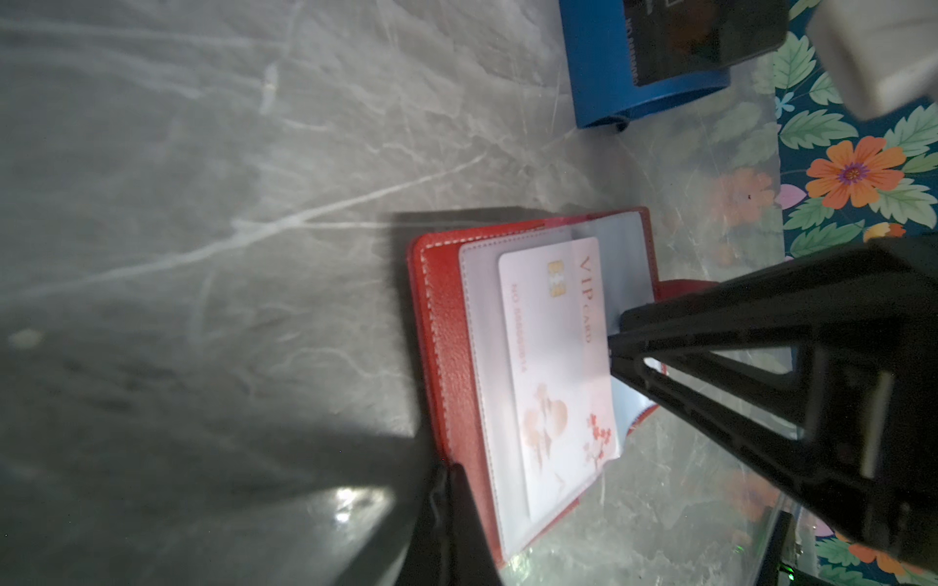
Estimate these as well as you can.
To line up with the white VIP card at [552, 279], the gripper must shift right.
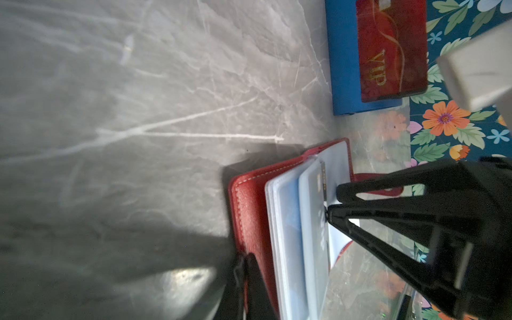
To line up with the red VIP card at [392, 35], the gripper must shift right.
